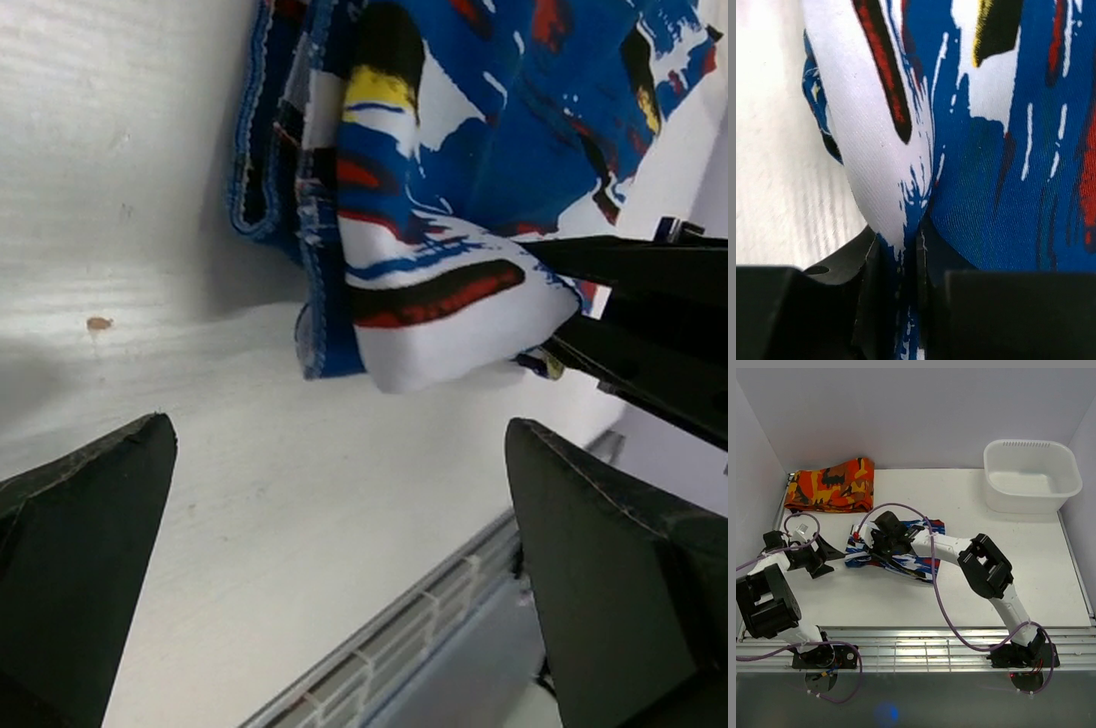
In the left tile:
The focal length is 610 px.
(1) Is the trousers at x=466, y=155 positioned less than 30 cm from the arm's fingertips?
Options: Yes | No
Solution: Yes
